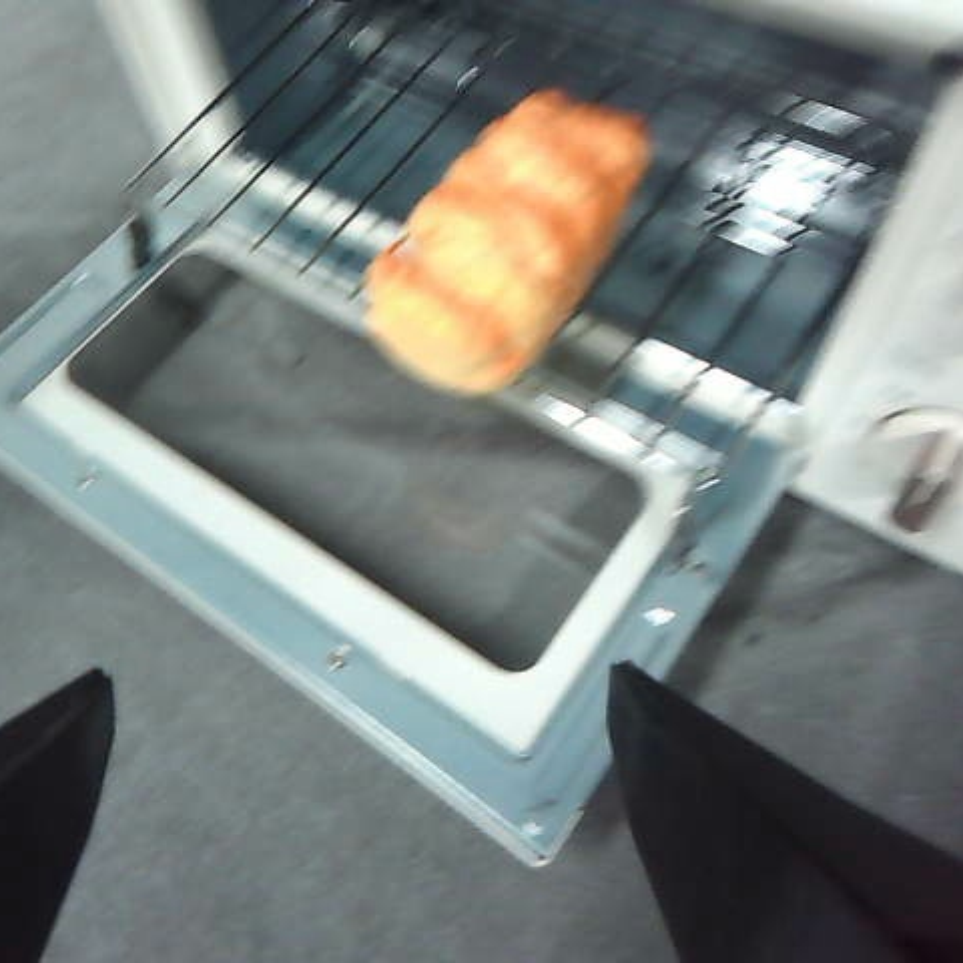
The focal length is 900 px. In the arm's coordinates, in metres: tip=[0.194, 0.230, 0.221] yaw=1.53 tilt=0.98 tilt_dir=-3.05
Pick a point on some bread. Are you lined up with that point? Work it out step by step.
Bread: pixel (500, 251)
Spot straight below the gripper: (473, 920)
Offset right in the image: about 0.027 m
Offset up in the image: about 0.159 m
Image right, in the arm's axes = (cos(yaw), sin(yaw)) = (cos(1.53), sin(1.53)) = (0.041, 0.999)
Image up, in the arm's axes = (-sin(yaw), cos(yaw)) = (-0.999, 0.041)
Move = offset right * image right + offset up * image up = 0.027 * (0.041, 0.999) + 0.159 * (-0.999, 0.041) = (-0.158, 0.033) m
Target = tip + move = (0.194, 0.230) + (-0.158, 0.033) = (0.036, 0.263) m
Distance to move = sqrt((-0.158)^2 + 0.033^2) = 0.161 m
Lined up (within 0.02 m)? 0.161 >= 0.02, so no
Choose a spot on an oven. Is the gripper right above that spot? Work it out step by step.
Oven: pixel (444, 562)
Spot straight below the gripper: (473, 920)
Offset right in the image: about -0.003 m
Offset up in the image: about 0.122 m
Image right, in the arm's axes = (cos(yaw), sin(yaw)) = (cos(1.53), sin(1.53)) = (0.041, 0.999)
Image up, in the arm's axes = (-sin(yaw), cos(yaw)) = (-0.999, 0.041)
Move = offset right * image right + offset up * image up = -0.003 * (0.041, 0.999) + 0.122 * (-0.999, 0.041) = (-0.122, 0.002) m
Target = tip + move = (0.194, 0.230) + (-0.122, 0.002) = (0.072, 0.232) m
Distance to move = sqrt((-0.122)^2 + 0.002^2) = 0.122 m
Lined up (within 0.02 m)? 0.122 >= 0.02, so no
